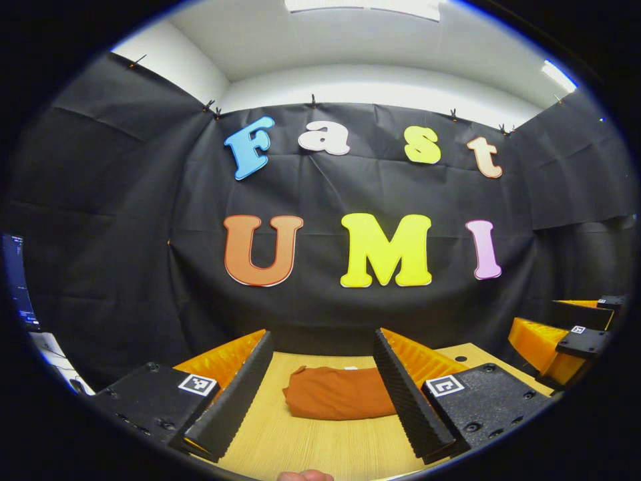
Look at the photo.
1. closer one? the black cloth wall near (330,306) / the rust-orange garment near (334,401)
The rust-orange garment is nearer the lens.
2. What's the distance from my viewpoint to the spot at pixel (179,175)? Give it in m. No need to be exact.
0.76 m or so.
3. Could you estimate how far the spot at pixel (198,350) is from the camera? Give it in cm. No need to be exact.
That's 70 cm.
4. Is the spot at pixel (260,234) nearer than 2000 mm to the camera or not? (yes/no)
Yes
